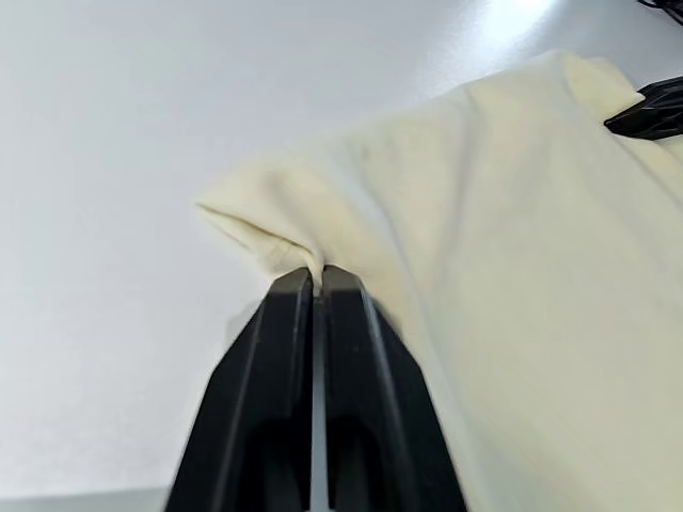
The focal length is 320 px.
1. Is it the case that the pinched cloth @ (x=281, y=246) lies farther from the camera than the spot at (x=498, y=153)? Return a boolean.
false
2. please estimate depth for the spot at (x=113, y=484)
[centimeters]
I'd estimate 7.4cm.
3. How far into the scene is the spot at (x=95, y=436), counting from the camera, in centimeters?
Roughly 7.7cm from the viewpoint.
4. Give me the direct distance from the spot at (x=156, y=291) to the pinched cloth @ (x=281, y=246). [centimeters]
Roughly 3.8cm in a straight line.
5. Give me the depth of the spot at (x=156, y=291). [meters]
Somewhere near 0.094m.
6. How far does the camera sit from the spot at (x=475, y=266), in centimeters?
It's 11.6cm away.
